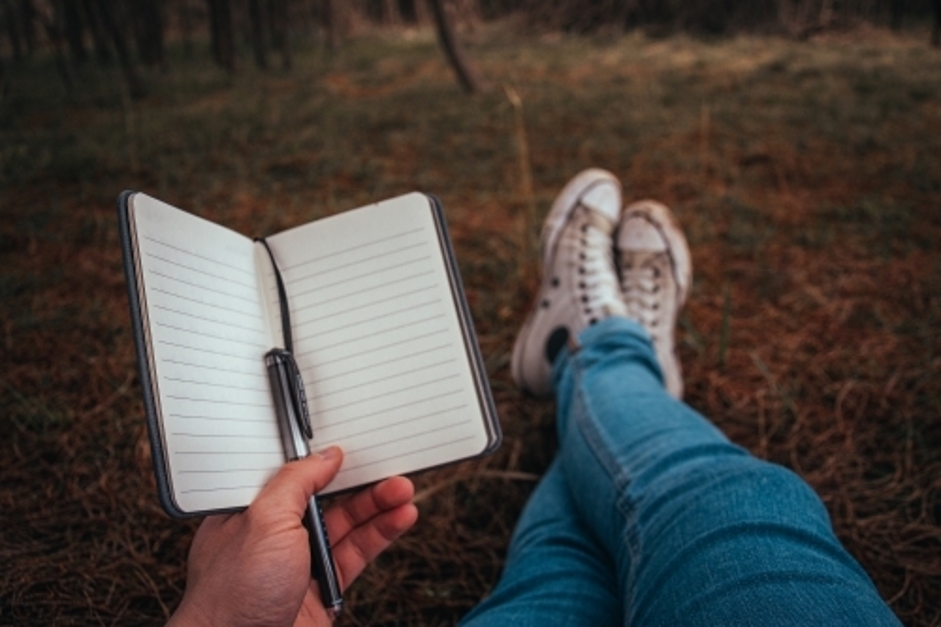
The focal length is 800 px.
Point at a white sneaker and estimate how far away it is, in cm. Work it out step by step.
Location: (571, 275)
Opposite edges: (533, 394), (605, 172)
Span in the image = √((605 - 533)² + (394 - 172)²) = 233 px
True span ≈ 21.9 cm
Depth = focal length × true span / span in the image = 800 × 21.9 / 233 = 75.2 cm
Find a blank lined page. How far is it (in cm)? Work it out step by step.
Location: (207, 356)
Opposite edges: (177, 209), (230, 507)
Span in the image = √((230 - 177)² + (507 - 209)²) = 303 px
True span ≈ 13.5 cm
Depth = focal length × true span / span in the image = 800 × 13.5 / 303 = 35.6 cm
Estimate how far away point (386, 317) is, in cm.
41.3
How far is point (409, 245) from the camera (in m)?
0.42
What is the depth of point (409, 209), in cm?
42.1
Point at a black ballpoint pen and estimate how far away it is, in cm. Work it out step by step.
Location: (300, 450)
Opposite edges: (277, 349), (334, 616)
Span in the image = √((334 - 277)² + (616 - 349)²) = 273 px
True span ≈ 13.2 cm
Depth = focal length × true span / span in the image = 800 × 13.2 / 273 = 38.7 cm
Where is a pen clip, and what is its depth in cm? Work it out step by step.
Location: (298, 396)
Opposite edges: (287, 351), (309, 437)
Span in the image = √((309 - 287)² + (437 - 351)²) = 89 px
True span ≈ 4.3 cm
Depth = focal length × true span / span in the image = 800 × 4.3 / 89 = 38.7 cm
